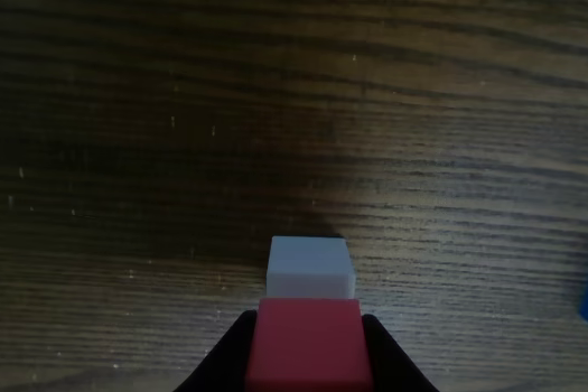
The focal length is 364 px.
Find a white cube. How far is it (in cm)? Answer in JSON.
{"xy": [312, 267], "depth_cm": 11.3}
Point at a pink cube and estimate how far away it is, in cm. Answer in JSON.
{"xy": [307, 361], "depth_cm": 7.4}
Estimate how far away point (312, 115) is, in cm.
11.7
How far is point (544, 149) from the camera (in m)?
0.12
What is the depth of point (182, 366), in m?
0.14
